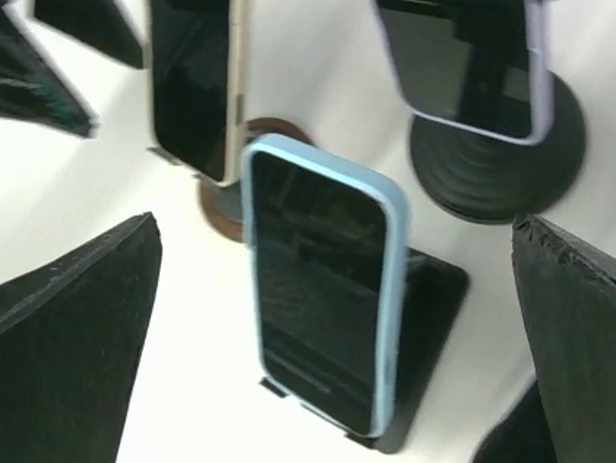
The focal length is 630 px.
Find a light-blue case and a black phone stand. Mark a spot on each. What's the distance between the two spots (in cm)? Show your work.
Light-blue case: at (277, 145), depth: about 25.1 cm
Black phone stand: at (436, 282), depth: about 37.4 cm
Difference across the image: about 11.3 cm
Depth difference = 37.4 - 25.1 = 12.3 cm
Distance = sqrt(difference across the image^2 + depth difference^2) = sqrt(11.3^2 + 12.3^2) = 16.7 cm
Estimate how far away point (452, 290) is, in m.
0.374
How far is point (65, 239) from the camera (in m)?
0.491
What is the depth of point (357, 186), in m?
0.232
